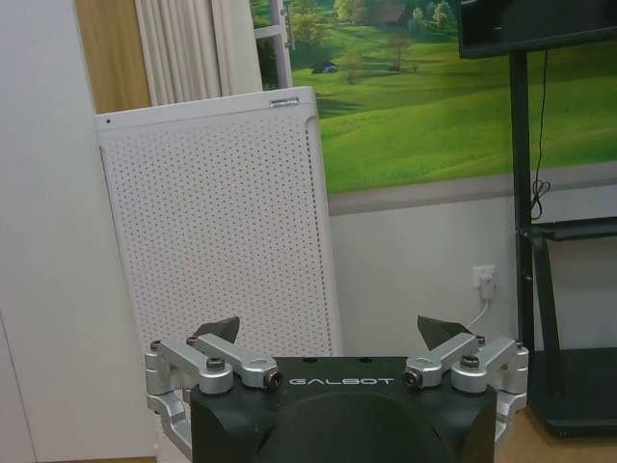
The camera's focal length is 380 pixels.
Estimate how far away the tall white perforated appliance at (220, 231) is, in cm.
98.5
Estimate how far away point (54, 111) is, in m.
0.973
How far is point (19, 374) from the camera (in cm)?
111.0
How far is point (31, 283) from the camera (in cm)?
105.6
